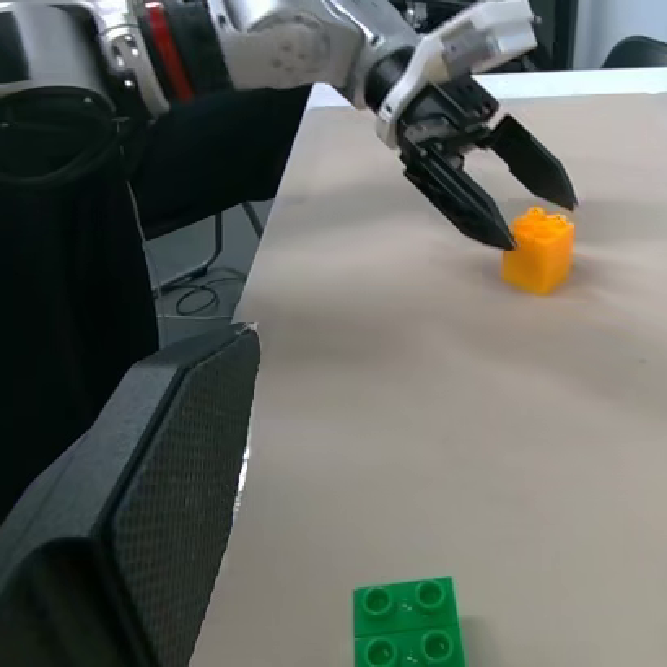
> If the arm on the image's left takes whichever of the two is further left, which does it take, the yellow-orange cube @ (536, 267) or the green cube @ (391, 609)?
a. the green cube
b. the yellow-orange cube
a. the green cube
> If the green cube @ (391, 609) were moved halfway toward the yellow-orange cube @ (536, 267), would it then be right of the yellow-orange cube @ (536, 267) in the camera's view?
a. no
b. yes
a. no
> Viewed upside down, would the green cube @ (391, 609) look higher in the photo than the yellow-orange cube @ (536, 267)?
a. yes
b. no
a. yes
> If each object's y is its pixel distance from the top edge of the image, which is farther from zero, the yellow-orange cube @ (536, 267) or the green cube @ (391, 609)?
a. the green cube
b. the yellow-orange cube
a. the green cube
